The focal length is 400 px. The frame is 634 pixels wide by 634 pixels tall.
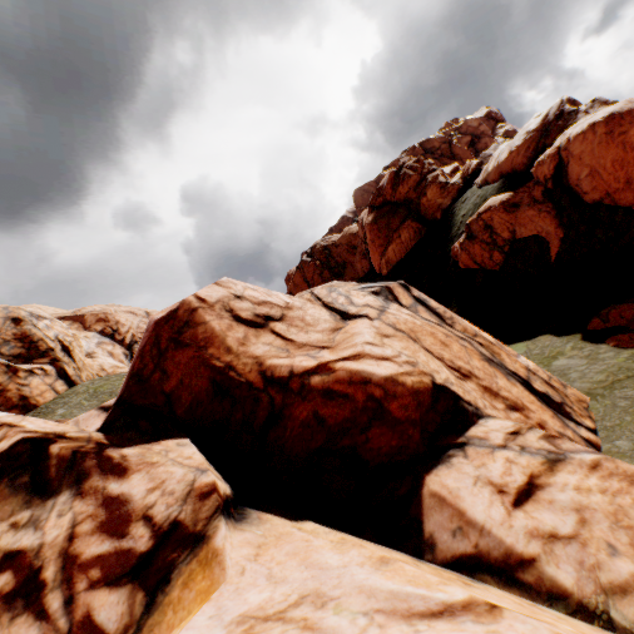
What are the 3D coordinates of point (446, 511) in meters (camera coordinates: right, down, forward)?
(2.02, 3.04, 6.32)

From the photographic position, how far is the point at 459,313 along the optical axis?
2839 centimetres

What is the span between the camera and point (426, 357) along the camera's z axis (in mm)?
9324

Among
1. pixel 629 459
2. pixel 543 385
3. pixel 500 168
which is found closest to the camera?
pixel 629 459

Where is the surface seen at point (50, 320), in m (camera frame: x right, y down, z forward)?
(-34.33, 0.40, 51.70)

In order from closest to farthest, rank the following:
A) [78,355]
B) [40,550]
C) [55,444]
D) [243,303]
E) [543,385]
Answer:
1. [40,550]
2. [55,444]
3. [243,303]
4. [543,385]
5. [78,355]

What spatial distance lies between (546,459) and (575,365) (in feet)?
38.2

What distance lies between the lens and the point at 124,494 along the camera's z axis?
5.83m

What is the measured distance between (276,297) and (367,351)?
3812 mm

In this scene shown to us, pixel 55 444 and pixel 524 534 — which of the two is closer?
pixel 524 534

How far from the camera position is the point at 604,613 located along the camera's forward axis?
463cm

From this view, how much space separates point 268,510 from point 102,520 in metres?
2.49

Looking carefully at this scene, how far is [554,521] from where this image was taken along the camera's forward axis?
18.6ft

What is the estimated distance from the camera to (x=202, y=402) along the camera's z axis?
806 cm

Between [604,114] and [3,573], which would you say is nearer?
[3,573]

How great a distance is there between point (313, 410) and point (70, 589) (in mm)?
4222

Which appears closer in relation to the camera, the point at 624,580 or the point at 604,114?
the point at 624,580

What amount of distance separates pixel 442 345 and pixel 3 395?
148 ft

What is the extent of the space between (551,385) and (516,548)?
9.05 m

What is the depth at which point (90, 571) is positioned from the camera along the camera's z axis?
502 cm

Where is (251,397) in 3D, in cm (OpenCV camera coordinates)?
(-128, 157, 781)

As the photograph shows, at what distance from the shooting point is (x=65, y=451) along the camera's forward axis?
6.28m

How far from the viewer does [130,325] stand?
7191cm
